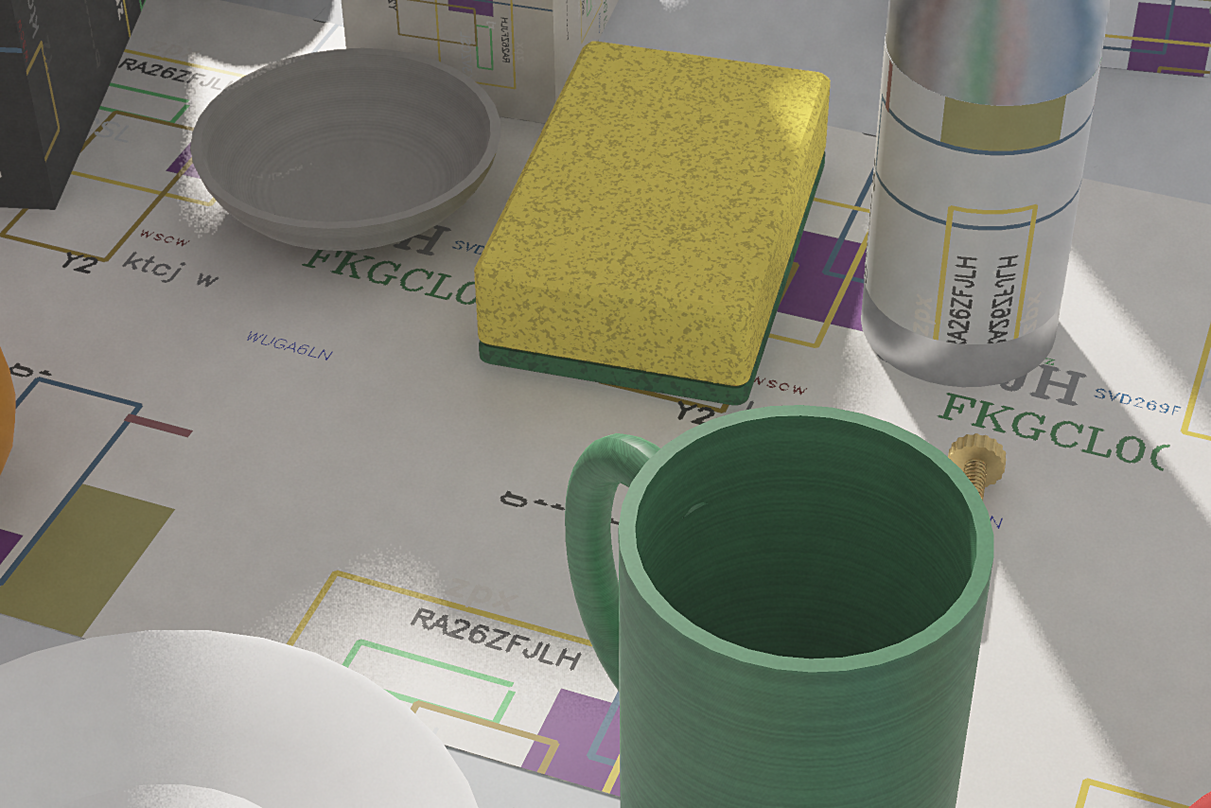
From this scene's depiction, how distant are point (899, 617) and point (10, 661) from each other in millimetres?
201

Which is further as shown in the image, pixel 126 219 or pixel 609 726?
pixel 126 219

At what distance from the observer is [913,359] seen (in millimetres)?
604

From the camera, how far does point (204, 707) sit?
1.670 feet

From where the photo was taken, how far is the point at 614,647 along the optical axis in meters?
0.491

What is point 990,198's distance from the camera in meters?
0.562

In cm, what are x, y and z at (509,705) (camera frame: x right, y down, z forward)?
(-2.2, 6.9, 52.4)

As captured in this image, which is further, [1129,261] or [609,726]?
[1129,261]

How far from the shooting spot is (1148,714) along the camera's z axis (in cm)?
52.1

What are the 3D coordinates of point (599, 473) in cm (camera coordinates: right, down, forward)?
(-0.1, 1.4, 45.6)

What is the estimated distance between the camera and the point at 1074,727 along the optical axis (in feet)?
1.700

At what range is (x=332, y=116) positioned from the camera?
26.97 inches

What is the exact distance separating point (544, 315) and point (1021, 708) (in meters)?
0.162

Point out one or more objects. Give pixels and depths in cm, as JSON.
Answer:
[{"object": "mug", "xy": [783, 580], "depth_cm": 46.3}, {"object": "bowl", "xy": [346, 147], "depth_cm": 68.0}]

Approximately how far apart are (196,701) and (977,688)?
17.8 centimetres

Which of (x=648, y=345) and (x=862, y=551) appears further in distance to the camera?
(x=648, y=345)

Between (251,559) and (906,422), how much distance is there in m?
0.172

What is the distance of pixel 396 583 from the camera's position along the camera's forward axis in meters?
0.553
